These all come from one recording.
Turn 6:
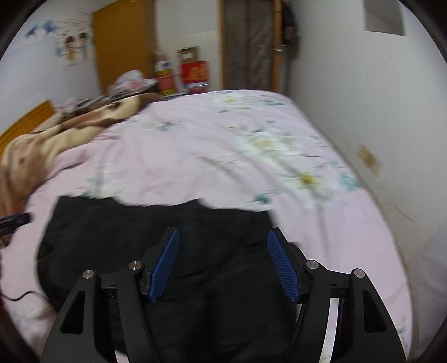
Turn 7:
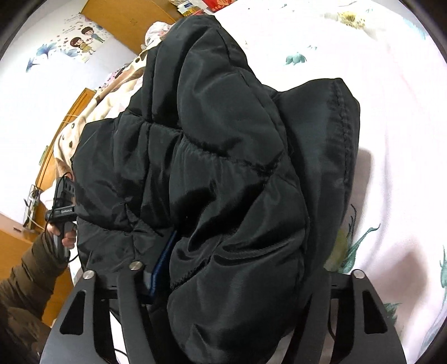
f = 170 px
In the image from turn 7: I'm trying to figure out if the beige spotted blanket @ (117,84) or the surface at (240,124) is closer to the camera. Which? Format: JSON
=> {"estimate": "surface at (240,124)"}
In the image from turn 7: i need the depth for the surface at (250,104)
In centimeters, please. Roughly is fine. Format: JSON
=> {"estimate_cm": 7}
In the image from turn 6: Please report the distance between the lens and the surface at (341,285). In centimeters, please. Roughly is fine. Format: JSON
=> {"estimate_cm": 6}
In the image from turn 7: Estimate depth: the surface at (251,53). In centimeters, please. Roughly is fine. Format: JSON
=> {"estimate_cm": 24}
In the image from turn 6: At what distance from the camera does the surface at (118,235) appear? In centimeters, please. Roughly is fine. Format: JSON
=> {"estimate_cm": 24}
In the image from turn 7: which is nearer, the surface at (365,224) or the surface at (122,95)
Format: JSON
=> {"estimate": "surface at (365,224)"}
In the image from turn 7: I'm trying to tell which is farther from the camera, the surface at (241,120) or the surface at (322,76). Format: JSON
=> {"estimate": "surface at (322,76)"}
